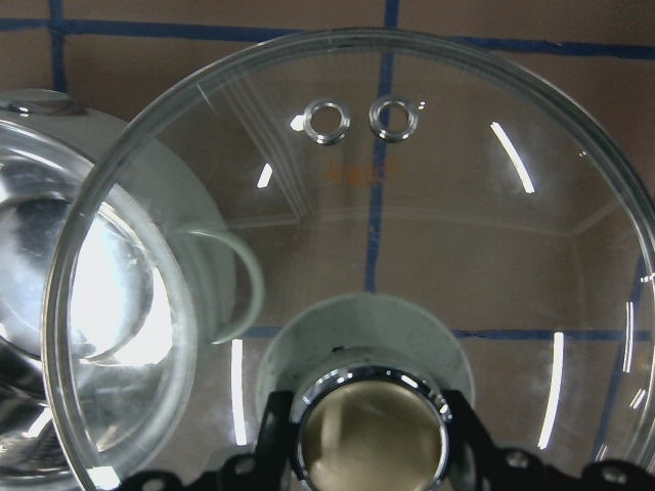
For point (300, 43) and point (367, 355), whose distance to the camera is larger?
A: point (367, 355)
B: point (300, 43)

B

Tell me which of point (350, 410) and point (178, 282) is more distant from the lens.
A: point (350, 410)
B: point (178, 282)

B

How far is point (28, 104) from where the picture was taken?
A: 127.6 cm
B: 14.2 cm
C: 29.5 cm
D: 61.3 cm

C

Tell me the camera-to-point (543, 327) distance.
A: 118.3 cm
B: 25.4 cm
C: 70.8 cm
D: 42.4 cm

D

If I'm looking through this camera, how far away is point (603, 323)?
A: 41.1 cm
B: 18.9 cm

A

